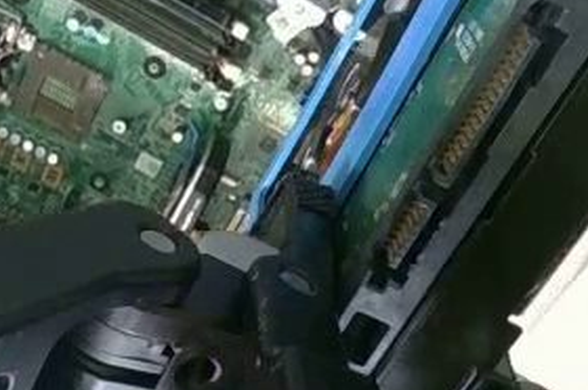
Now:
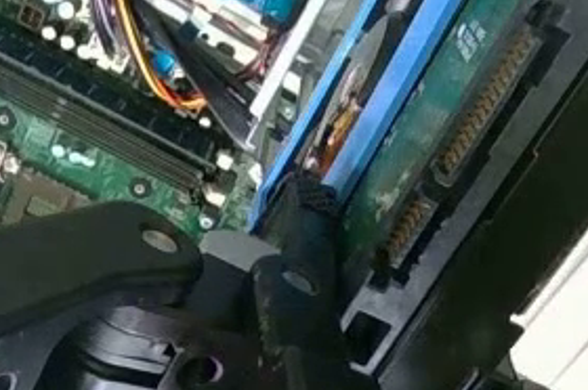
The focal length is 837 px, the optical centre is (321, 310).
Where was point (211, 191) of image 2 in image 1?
[226, 65]
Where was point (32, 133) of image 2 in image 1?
[47, 7]
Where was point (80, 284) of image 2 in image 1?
on the gripper
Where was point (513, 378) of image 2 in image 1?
on the gripper
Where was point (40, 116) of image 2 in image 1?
out of view
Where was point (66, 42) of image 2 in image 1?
out of view
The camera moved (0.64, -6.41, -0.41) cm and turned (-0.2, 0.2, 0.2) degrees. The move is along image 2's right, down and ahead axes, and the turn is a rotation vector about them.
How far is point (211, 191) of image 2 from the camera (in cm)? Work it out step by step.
Match in image 1: (226, 65)
Lens distortion: small
Without the rotation = (226, 65) rotated by (0.2, -0.2, -0.2) degrees = (222, 62)
Shift in y = 62 − 191 = -129 px
Pixels from centre = 62 − 310 = -248 px
Depth = (focal length × move down − pixels from centre × move ahead) ÷ shift = (837 × (-6.41) − (-248) × (-0.41)) ÷ (-129) = (-5365.17 − 101.68) ÷ (-129) = -5466.85 ÷ (-129) = 42.4 cm
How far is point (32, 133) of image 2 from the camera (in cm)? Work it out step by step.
Match in image 1: (47, 7)
Lens distortion: small
Without the rotation = (47, 7) rotated by (0.2, -0.2, -0.2) degrees = (42, 4)
Shift in y = 4 − 133 = -129 px
Pixels from centre = 4 − 310 = -306 px
Depth = (focal length × move down − pixels from centre × move ahead) ÷ shift = (837 × (-6.41) − (-306) × (-0.41)) ÷ (-129) = (-5365.17 − 125.46) ÷ (-129) = -5490.63 ÷ (-129) = 42.6 cm
